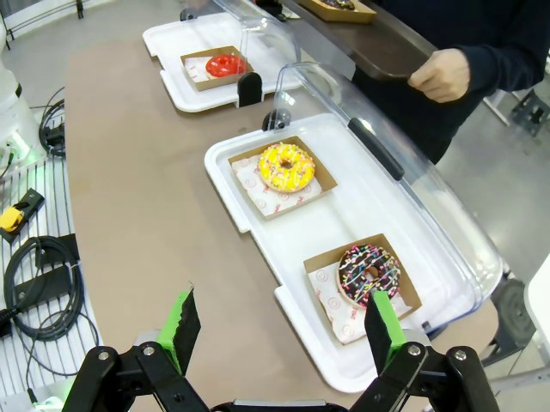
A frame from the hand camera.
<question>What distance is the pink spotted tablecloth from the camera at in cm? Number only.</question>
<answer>pink spotted tablecloth not visible</answer>
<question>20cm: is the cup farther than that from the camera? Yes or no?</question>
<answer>no cup visible</answer>
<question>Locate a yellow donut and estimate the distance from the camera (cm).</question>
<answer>x=285, y=166, 52.3cm</answer>
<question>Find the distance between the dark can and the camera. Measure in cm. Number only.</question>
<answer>not visible</answer>
